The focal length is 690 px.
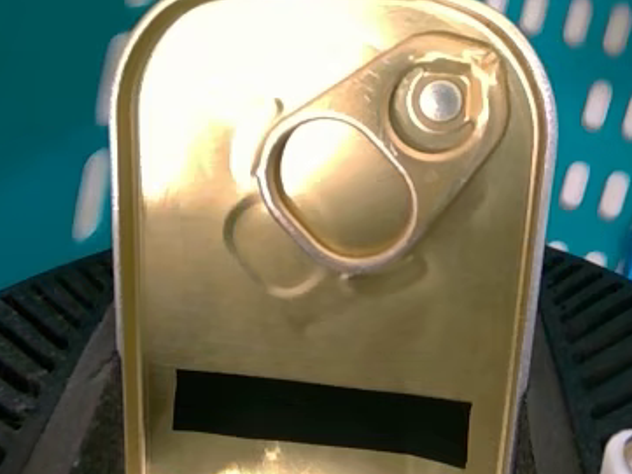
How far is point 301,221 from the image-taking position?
94 mm

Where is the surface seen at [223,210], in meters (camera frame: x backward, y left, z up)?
(-0.096, 0.013, 0.004)

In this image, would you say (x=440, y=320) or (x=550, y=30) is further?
(x=550, y=30)

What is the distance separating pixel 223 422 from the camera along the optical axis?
0.102 metres

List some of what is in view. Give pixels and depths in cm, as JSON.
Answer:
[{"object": "gold rounded-rectangular metal tin", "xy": [326, 326], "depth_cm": 9.6}]

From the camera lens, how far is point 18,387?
0.091 meters

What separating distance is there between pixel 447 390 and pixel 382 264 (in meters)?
0.020

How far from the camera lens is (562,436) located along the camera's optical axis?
80 mm

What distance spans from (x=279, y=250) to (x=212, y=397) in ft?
0.079

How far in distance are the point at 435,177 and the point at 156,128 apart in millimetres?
38

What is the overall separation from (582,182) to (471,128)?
9.33 inches

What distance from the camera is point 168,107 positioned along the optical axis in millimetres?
94

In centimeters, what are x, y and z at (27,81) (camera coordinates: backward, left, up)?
(-16.6, 6.8, 3.7)

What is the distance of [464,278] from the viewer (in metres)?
0.091

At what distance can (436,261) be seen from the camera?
92mm

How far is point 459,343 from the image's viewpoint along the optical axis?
0.305 ft
